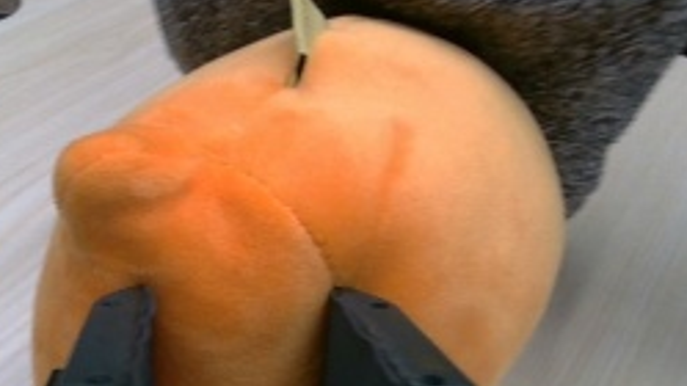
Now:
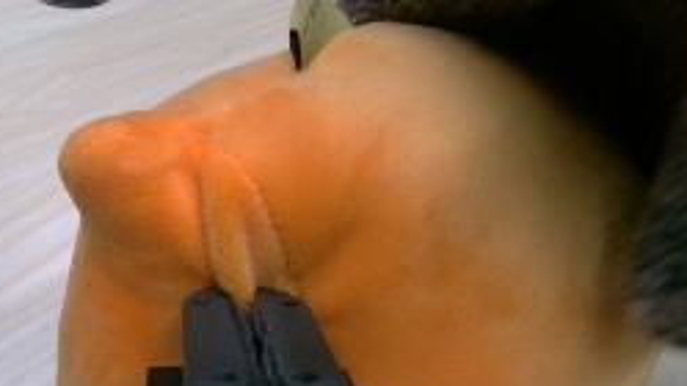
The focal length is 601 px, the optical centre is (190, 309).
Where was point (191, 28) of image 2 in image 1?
[97, 29]
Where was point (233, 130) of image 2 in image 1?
moved
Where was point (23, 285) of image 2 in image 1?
out of view
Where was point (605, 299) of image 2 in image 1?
hidden
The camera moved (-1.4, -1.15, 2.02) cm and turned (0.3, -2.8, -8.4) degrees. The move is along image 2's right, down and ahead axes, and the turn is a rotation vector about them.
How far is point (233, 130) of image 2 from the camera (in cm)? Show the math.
In image 1: it moved, so can't triangulate
Depth ~ 9.8 cm
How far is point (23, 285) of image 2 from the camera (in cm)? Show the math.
In image 1: out of view, so can't triangulate
Depth ~ 21.5 cm
